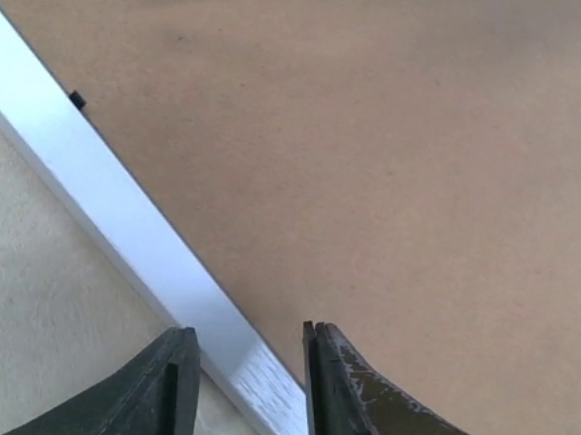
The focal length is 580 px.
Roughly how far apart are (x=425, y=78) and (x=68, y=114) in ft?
0.42

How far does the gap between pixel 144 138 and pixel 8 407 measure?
7.8 cm

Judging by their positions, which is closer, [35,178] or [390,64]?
[35,178]

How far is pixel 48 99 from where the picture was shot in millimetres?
145

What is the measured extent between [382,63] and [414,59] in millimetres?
16

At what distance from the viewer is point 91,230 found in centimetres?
15.0

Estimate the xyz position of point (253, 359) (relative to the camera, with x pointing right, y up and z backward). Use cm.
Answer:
(-1.1, -4.1, -16.4)

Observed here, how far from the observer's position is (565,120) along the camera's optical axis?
25.2cm

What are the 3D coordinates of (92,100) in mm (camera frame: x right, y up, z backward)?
(-52, 31, -152)

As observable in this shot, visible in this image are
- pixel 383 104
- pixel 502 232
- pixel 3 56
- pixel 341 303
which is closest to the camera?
pixel 3 56

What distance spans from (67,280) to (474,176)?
0.489 feet

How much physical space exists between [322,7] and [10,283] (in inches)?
5.04

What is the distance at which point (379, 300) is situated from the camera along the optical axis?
0.19 m

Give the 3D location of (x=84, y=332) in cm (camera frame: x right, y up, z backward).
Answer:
(-5.5, -3.1, -15.1)

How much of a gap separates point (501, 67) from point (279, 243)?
0.13 meters

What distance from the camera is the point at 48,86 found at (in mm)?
146

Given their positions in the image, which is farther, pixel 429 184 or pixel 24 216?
pixel 429 184

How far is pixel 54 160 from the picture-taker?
14.4 centimetres

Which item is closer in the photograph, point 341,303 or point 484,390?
point 341,303

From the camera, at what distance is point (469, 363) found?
0.21 meters

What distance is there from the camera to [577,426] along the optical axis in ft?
0.76

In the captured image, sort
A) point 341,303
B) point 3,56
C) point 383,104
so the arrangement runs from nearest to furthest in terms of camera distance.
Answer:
point 3,56 < point 341,303 < point 383,104

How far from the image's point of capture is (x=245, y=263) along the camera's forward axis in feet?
0.54
